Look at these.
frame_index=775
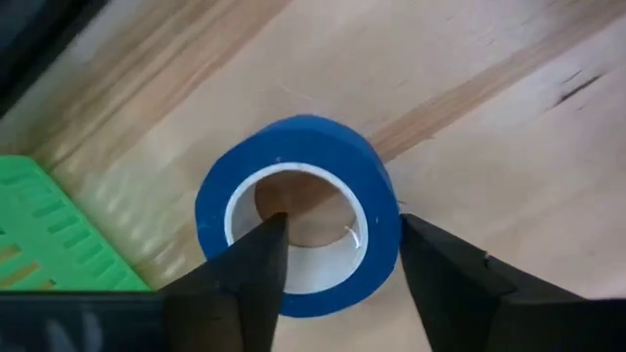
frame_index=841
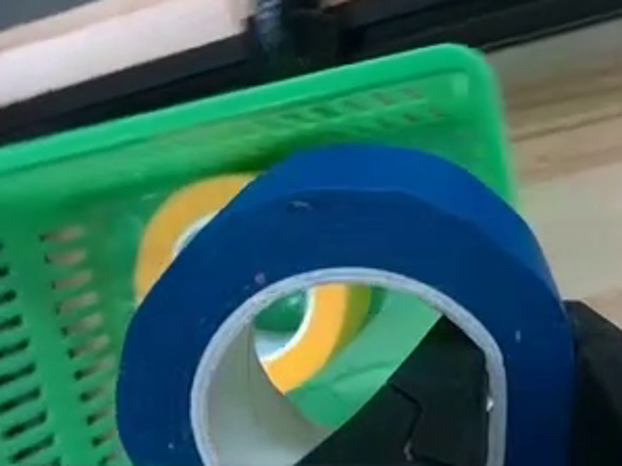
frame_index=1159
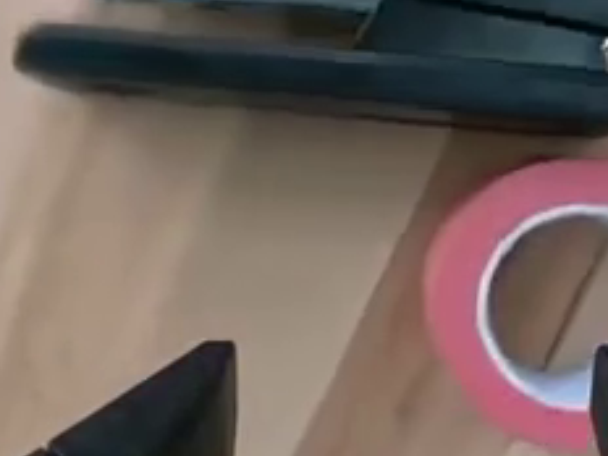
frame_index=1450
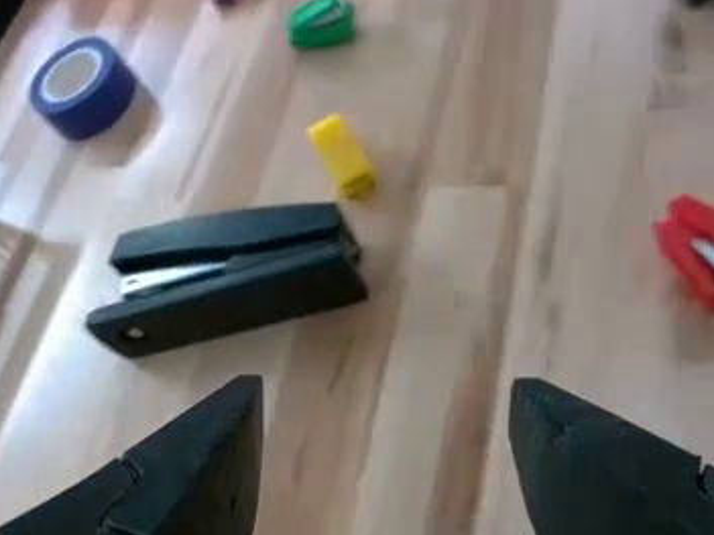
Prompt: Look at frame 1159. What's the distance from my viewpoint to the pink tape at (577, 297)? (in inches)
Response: 7.6 in.

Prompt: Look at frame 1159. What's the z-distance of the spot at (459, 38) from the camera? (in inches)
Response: 6.4 in.

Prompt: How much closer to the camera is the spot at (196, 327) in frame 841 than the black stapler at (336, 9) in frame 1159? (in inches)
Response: 3.1 in.

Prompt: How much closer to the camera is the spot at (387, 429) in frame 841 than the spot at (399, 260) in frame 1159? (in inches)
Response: 5.1 in.

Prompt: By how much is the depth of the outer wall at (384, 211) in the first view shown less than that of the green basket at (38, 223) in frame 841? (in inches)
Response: 5.1 in.

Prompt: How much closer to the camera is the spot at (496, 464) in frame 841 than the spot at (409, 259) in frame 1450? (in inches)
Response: 8.0 in.

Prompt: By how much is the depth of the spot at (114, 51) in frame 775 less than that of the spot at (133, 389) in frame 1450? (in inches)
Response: 7.6 in.

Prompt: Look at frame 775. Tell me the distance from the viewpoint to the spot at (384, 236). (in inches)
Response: 3.4 in.

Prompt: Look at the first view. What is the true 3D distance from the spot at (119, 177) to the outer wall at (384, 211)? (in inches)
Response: 3.9 in.

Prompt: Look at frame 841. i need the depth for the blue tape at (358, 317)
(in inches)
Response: 6.9 in.

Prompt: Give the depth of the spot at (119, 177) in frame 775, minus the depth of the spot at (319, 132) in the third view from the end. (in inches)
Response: -2.1 in.

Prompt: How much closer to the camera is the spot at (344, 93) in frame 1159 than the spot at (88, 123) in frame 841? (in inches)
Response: 1.7 in.

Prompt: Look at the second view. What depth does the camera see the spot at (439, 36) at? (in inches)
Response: 6.5 in.

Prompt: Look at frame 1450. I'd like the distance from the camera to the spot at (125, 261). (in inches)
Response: 11.8 in.

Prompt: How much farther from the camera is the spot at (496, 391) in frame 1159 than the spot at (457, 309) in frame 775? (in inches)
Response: 3.9 in.

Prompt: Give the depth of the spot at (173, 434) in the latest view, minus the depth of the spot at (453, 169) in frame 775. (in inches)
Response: -0.9 in.

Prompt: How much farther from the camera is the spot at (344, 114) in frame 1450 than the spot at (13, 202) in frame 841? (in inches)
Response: 5.6 in.

